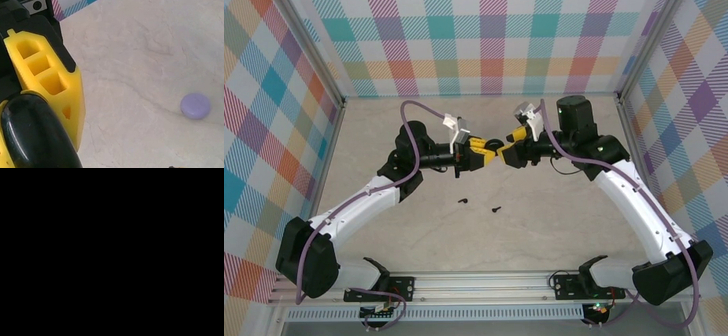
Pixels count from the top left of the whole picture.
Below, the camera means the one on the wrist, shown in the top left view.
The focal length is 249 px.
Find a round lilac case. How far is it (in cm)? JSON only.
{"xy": [195, 105], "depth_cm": 44.1}
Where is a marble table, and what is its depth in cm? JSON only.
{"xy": [219, 30], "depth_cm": 54.3}
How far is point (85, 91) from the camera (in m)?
0.55
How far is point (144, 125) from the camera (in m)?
0.46
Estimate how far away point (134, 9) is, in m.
0.67
